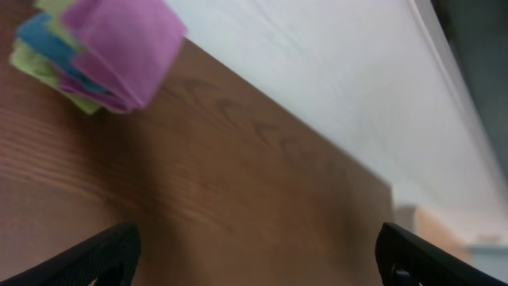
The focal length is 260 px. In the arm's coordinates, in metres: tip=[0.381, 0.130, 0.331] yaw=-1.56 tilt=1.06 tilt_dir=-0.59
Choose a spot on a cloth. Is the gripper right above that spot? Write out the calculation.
Cloth: at (28, 62)
Going straight down, the gripper lands at: (62, 234)
Error right in the image ≈ -0.085 m
Error up in the image ≈ 0.208 m
Image right, in the arm's axes = (cos(yaw), sin(yaw)) = (cos(-1.56), sin(-1.56)) = (0.011, -1.000)
Image up, in the arm's axes = (-sin(yaw), cos(yaw)) = (1.000, 0.011)
Move = error right × image right + error up × image up = -0.085 × (0.011, -1.000) + 0.208 × (1.000, 0.011) = (0.207, 0.087) m
New position = tip + move = (0.381, 0.130) + (0.207, 0.087) = (0.588, 0.217) m
Distance to move = √(0.207² + 0.087²) = 0.225 m
Lined up (within 0.02 m)? 0.225 ≥ 0.02, so no
